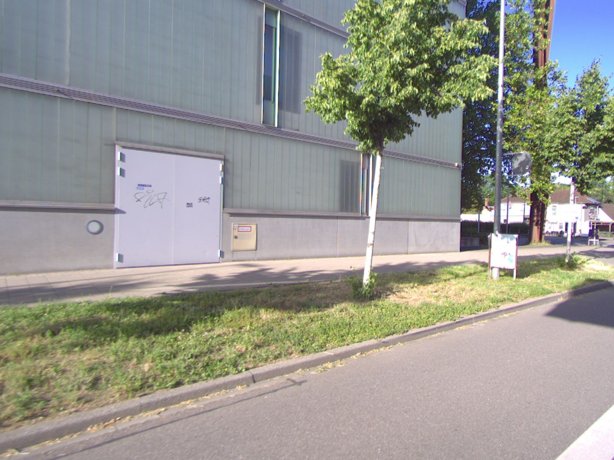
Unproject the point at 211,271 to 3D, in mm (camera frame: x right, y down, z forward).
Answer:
(-2125, 895, 9203)

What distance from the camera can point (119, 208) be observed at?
9479 millimetres

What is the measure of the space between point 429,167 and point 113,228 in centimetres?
1213

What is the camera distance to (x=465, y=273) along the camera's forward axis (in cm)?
1070

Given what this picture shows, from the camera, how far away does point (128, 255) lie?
9.62m

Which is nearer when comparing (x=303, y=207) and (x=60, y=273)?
(x=60, y=273)

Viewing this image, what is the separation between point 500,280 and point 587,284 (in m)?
2.06

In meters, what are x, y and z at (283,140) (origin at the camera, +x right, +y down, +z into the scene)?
(-0.68, -2.60, 12.15)

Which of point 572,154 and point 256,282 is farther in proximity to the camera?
point 572,154

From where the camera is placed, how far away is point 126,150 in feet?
31.2

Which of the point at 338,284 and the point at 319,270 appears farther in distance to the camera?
the point at 319,270

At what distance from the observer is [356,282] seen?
24.5 feet

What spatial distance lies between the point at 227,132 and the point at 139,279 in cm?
480

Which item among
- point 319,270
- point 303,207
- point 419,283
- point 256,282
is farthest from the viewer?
point 303,207

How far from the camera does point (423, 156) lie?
52.7ft

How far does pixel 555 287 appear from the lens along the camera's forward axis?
886 cm

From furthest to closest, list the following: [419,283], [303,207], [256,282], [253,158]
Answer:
[303,207], [253,158], [419,283], [256,282]

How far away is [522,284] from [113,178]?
9492 mm

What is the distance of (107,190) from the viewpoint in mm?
9370

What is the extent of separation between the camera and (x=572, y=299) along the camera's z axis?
8132 mm

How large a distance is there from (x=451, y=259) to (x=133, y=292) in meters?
10.8

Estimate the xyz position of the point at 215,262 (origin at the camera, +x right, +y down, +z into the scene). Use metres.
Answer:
(-2.32, 0.81, 10.48)

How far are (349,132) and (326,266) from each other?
4447mm
